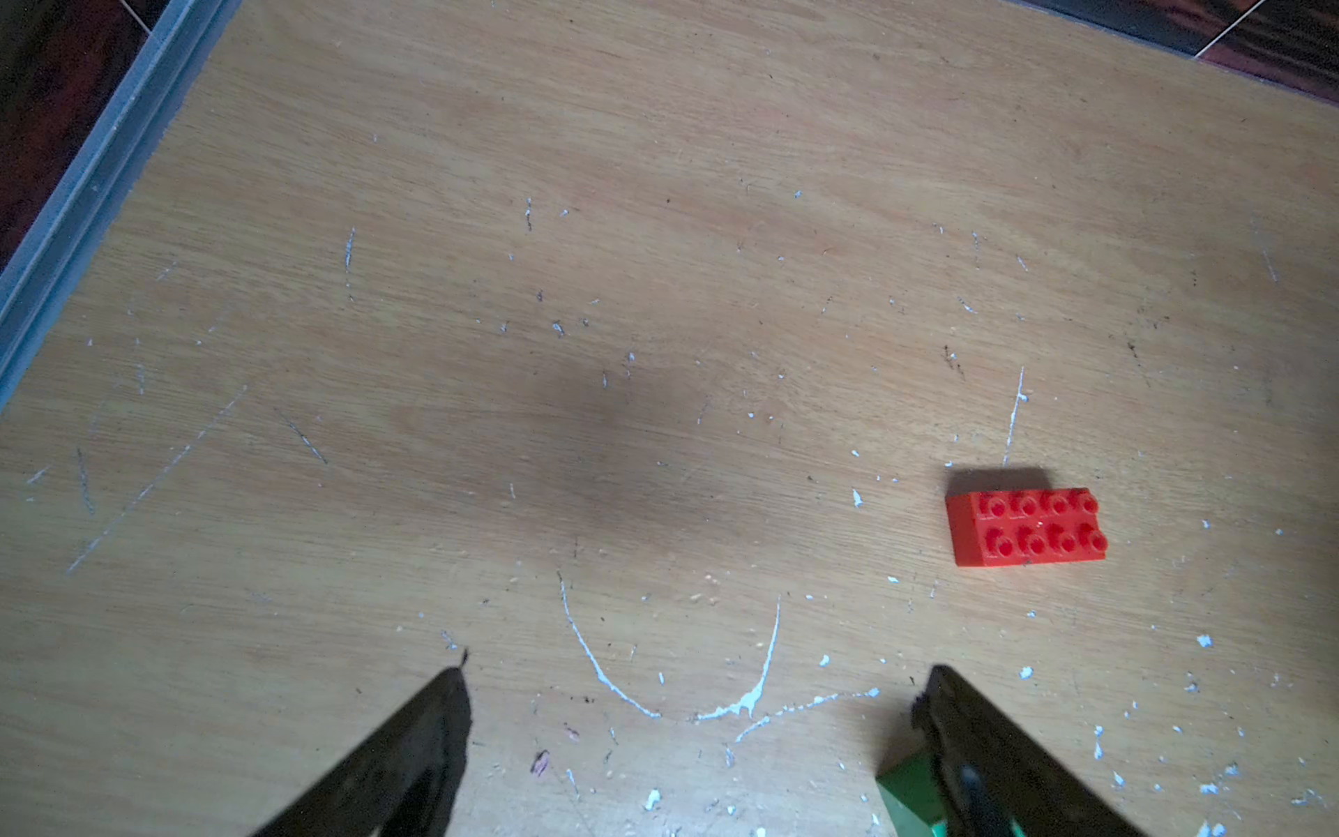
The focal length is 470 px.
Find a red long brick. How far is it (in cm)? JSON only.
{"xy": [1025, 526], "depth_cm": 22.1}
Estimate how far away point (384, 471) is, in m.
0.203
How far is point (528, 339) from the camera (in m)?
0.227
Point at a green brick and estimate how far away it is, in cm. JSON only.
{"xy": [905, 789], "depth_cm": 19.1}
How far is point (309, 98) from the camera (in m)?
0.243
